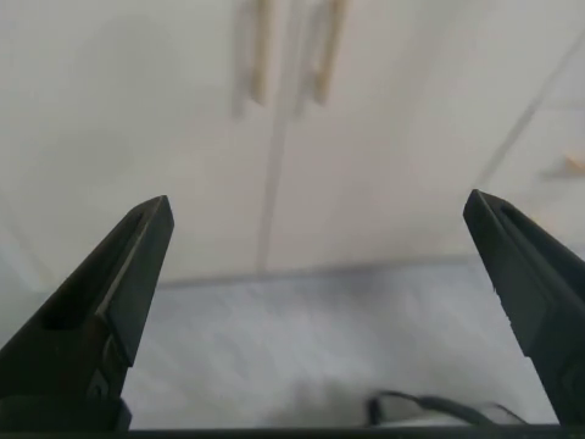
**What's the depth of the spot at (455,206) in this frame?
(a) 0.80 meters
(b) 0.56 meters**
(a)

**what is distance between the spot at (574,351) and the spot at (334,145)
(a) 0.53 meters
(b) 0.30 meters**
(a)

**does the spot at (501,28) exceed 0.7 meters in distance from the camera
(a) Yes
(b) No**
(b)

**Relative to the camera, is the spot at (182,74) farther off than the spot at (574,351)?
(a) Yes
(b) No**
(a)

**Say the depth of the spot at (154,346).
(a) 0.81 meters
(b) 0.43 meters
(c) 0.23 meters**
(a)

